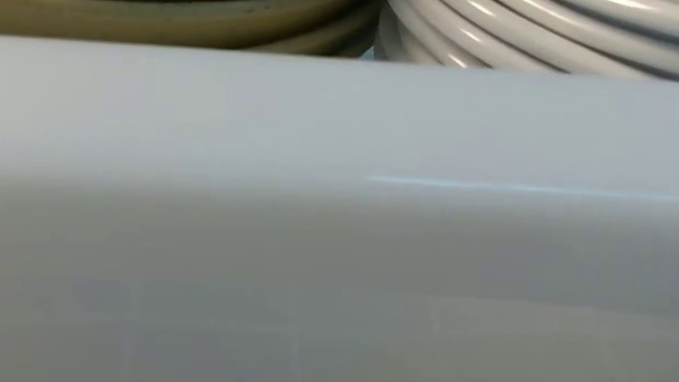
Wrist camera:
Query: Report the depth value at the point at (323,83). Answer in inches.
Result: Around 5.5 inches.
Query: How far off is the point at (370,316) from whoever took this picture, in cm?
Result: Approximately 15.1 centimeters.
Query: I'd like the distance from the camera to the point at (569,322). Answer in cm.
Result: 15.6 centimeters.
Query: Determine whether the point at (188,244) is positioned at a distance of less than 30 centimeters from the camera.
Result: Yes.
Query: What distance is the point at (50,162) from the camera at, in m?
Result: The camera is 0.119 meters from the point at (50,162).
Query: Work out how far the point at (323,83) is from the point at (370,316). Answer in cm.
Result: Roughly 3.6 centimeters in a straight line.
